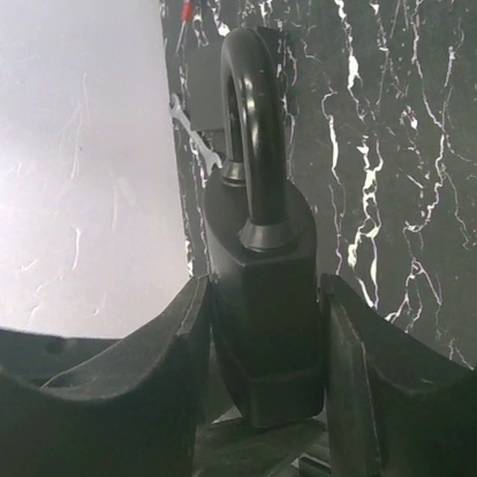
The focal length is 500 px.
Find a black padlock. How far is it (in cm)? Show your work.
Location: (260, 231)
Opposite edges: (244, 28), (275, 424)
Size in pixels = sqrt((275 - 244)^2 + (424 - 28)^2) = 397 px
Real size ≈ 10.0 cm
Distance from the camera = focal length * real size / size in pixels = 500 * 10.0 / 397 = 12.6 cm
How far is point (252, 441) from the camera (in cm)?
14.2
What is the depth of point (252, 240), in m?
0.117
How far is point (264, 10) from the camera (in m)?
0.535
